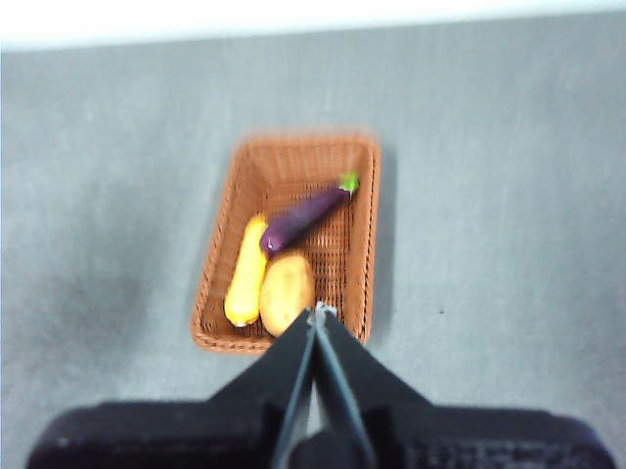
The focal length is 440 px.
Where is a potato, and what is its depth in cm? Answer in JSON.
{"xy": [288, 290], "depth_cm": 46.8}
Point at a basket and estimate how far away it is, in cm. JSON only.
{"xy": [275, 173], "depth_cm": 61.1}
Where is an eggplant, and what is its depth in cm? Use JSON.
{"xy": [291, 224], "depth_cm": 50.8}
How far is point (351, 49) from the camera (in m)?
0.75
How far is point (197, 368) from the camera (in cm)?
51.1
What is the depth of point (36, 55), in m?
0.86
